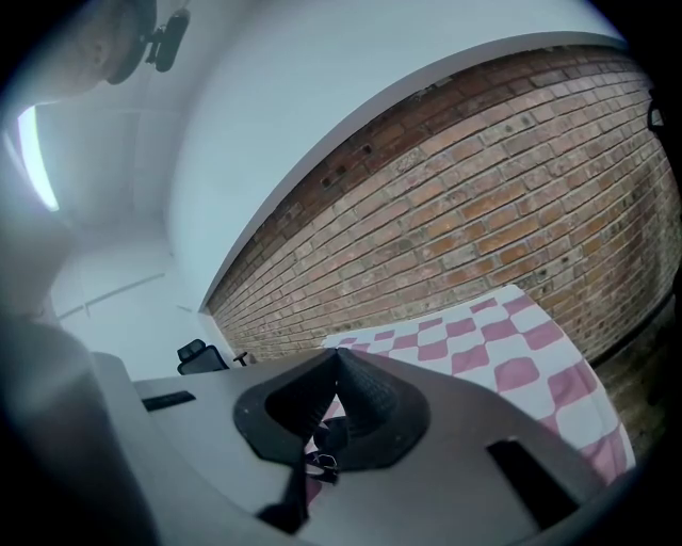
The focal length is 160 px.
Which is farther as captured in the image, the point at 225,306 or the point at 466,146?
the point at 225,306

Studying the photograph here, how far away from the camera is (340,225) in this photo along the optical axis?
60.5 cm

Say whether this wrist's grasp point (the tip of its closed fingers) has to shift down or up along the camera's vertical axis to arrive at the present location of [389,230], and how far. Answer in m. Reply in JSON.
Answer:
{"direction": "up", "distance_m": 0.190}

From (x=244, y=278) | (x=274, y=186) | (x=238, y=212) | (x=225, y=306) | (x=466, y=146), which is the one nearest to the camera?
(x=466, y=146)

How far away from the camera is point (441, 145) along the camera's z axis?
37.1 cm

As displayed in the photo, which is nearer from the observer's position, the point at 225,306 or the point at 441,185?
the point at 441,185

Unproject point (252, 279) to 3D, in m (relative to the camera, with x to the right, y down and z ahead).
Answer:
(-0.609, 0.059, 1.005)

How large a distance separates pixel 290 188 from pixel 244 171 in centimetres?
24.7

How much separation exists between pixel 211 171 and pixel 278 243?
0.639 meters

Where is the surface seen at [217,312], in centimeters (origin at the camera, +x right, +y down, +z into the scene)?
(-149.0, 50.1, 162.3)

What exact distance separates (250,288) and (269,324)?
29.0 centimetres

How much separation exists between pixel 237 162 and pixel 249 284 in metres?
0.761

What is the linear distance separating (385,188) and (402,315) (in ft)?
1.531

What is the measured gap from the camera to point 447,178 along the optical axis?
0.399m

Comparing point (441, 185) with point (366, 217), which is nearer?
point (441, 185)

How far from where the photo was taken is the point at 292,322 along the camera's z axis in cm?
92.9

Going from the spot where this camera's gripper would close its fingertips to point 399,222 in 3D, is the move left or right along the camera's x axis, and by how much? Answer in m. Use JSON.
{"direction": "right", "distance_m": 0.195}

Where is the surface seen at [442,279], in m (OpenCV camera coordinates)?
(0.338, 0.030, 0.492)

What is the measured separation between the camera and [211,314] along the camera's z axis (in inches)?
70.92

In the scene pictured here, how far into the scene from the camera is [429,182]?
0.426 m

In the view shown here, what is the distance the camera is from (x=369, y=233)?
22.21 inches

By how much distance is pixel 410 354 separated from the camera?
1.328 feet

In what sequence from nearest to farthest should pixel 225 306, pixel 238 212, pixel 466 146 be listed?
pixel 466 146, pixel 238 212, pixel 225 306

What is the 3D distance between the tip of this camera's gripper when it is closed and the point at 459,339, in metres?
0.411

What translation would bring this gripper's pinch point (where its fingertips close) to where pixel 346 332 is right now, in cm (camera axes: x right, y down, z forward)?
(2.9, 24.2, 64.5)

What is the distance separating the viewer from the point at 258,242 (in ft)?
2.823

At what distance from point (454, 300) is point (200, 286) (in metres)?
1.934
